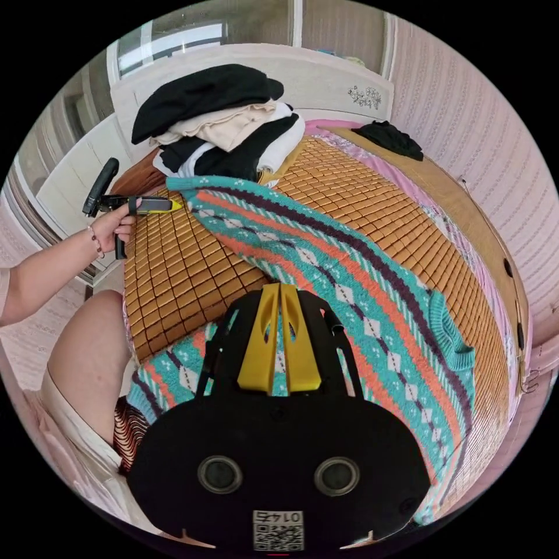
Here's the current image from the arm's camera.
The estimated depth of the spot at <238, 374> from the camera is 2.4 inches.
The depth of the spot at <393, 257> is 12.3 inches.
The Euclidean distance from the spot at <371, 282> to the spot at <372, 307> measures 1.8 inches.
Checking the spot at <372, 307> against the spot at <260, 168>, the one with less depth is the spot at <372, 307>.
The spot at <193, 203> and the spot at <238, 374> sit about 16.2 inches from each other.
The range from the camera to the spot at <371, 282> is 10.5 inches.
